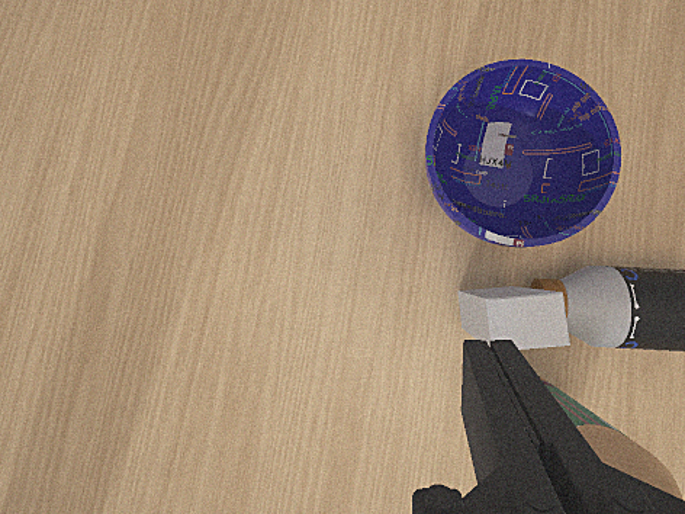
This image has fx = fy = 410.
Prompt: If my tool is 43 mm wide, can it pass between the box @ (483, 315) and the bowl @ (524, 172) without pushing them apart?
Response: no

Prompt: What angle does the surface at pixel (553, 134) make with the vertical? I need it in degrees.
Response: 38°

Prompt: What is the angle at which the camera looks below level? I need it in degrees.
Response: 83°

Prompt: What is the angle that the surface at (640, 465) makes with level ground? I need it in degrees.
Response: 65°

